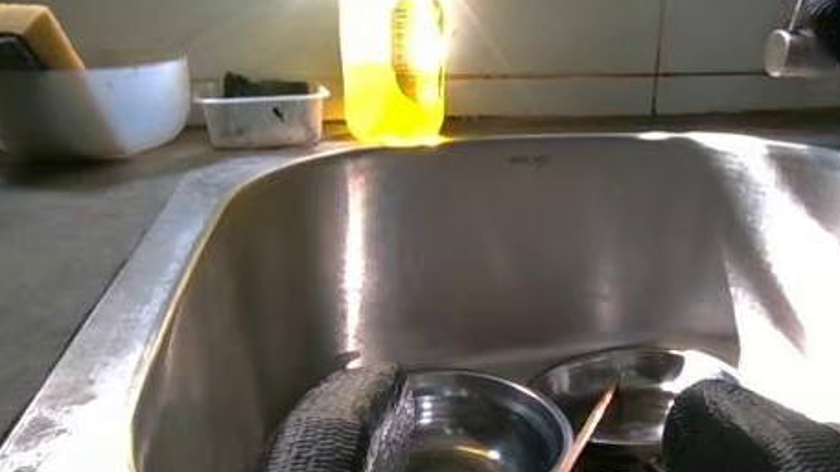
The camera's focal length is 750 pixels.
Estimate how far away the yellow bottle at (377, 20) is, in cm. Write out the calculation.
Real size: about 7.0 cm
Opposite edges: (341, 22), (443, 17)
Apparent size = sqrt((443 - 341)^2 + (22 - 17)^2) = 102 px
Distance from the camera = focal length * real size / apparent size = 750 * 7.0 / 102 = 51.5 cm
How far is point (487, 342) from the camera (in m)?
0.599
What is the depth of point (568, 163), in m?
0.571
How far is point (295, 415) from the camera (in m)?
0.078
